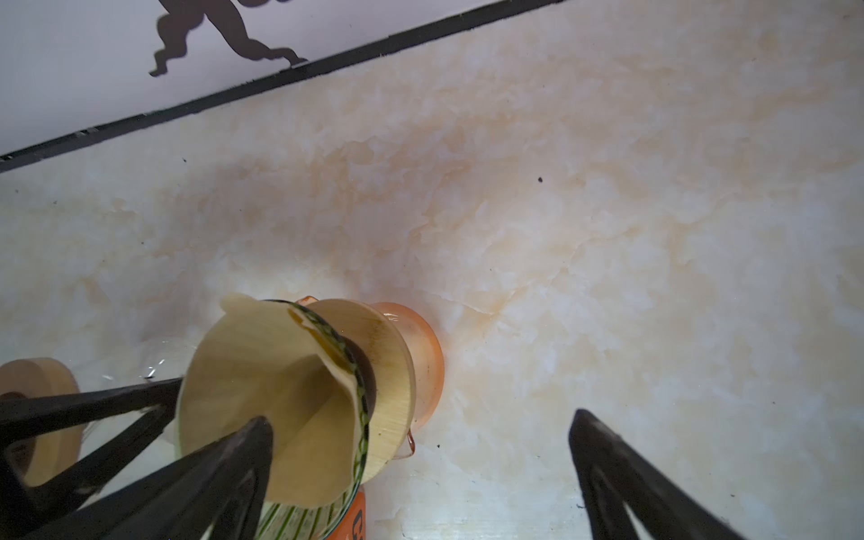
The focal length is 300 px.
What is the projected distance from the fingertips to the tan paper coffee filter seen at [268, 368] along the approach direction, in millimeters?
Around 57 millimeters.

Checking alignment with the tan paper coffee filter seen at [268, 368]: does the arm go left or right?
Left.

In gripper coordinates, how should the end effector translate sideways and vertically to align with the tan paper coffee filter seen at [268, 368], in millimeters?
Left 78 millimeters, then down 34 millimeters.

